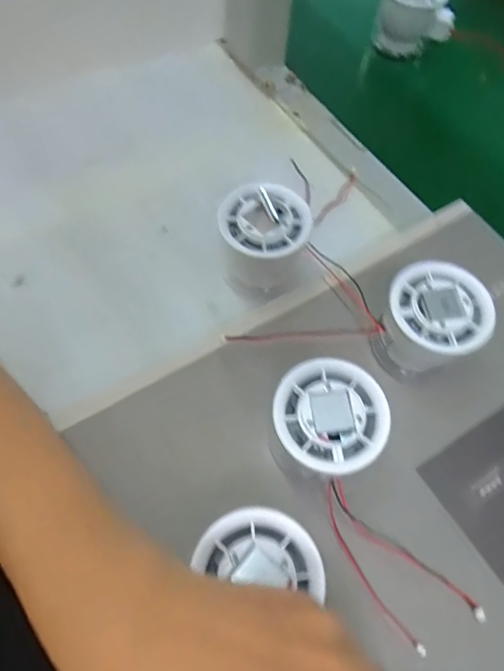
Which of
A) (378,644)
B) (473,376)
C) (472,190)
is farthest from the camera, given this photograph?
(472,190)

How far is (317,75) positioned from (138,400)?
1.588 feet

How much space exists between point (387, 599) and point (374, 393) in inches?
4.16

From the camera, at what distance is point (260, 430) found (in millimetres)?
279

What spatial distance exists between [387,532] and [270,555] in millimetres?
83

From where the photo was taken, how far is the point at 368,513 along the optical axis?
0.847ft

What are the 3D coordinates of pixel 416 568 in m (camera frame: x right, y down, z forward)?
(0.087, 0.123, 0.252)

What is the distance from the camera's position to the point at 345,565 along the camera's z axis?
0.246 meters

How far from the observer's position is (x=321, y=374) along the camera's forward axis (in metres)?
0.248

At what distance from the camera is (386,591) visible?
0.804 ft

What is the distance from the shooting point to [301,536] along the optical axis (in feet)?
0.697

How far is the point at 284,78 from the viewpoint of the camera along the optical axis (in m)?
0.440

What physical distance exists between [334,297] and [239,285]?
67mm

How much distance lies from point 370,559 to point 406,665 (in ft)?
0.158

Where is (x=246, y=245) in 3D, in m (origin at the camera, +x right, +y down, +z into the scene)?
(-0.003, -0.055, 0.289)

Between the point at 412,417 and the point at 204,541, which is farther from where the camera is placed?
the point at 412,417

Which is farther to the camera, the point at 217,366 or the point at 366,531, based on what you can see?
the point at 217,366

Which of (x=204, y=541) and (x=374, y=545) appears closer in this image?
(x=204, y=541)

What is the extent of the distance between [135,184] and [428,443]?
28.4 cm

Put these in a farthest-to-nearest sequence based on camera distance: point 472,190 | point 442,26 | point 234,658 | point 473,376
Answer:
1. point 472,190
2. point 442,26
3. point 473,376
4. point 234,658

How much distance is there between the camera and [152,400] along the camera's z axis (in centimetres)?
28.7

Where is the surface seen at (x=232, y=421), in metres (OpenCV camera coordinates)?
(-0.012, 0.051, 0.282)

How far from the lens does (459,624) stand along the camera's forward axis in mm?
241
